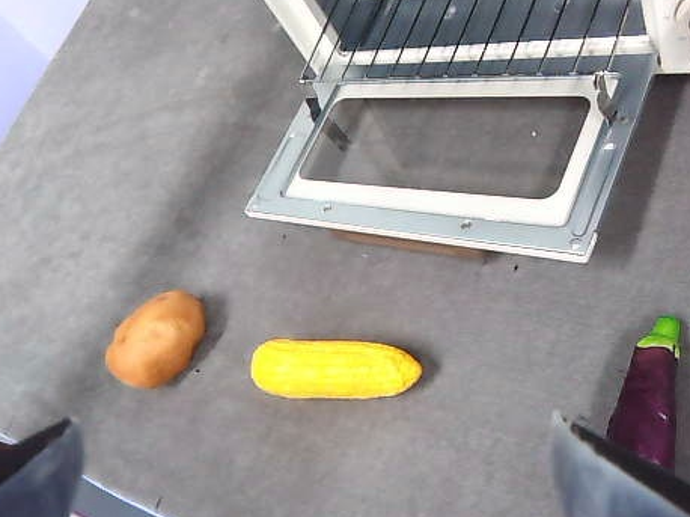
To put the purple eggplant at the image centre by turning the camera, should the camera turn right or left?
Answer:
right
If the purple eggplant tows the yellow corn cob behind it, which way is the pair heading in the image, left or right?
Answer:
right
